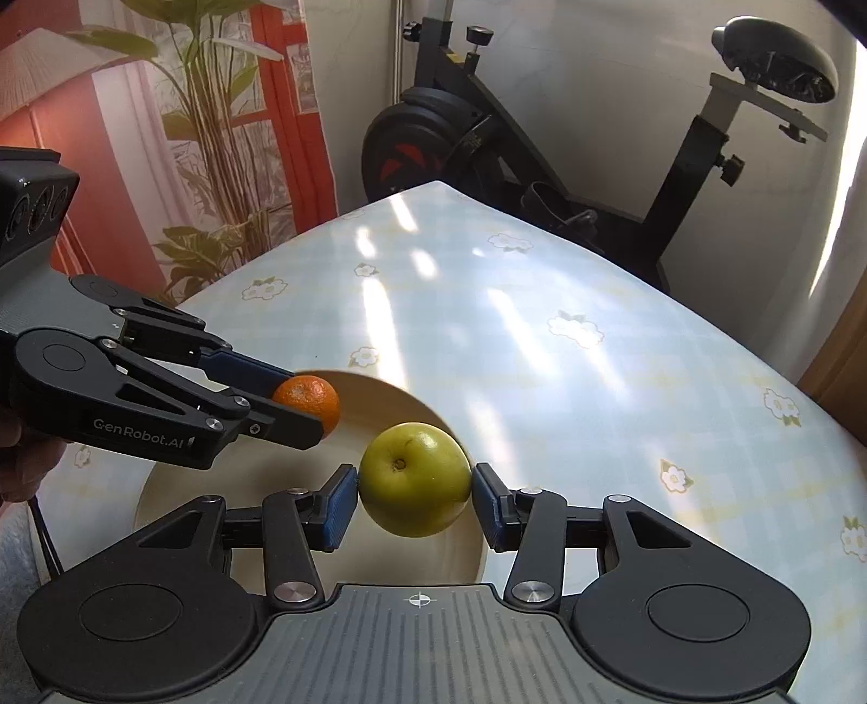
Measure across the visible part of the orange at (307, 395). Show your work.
Real span ≈ 3.5 cm
Edge pixels: (286, 380), (338, 419)
Apparent span = sqrt((338 - 286)^2 + (419 - 380)^2) = 65 px
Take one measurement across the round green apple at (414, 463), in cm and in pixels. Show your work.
Real span ≈ 4.0 cm
Edge pixels: (414, 422), (414, 536)
Apparent span = 536 - 422 = 114 px
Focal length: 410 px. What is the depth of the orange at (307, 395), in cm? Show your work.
Distance from the camera = focal length * real span / apparent span = 410 * 3.5 / 65 = 22.1 cm
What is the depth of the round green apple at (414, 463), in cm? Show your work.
Distance from the camera = focal length * real span / apparent span = 410 * 4.0 / 114 = 14.4 cm
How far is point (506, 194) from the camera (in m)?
0.790
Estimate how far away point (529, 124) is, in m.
0.893
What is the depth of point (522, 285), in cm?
34.3
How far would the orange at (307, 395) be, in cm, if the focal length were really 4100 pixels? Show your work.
Distance from the camera = focal length * real span / apparent span = 4100 * 3.5 / 65 = 220.8 cm
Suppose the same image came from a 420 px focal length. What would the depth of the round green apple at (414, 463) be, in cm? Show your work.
Distance from the camera = focal length * real span / apparent span = 420 * 4.0 / 114 = 14.7 cm
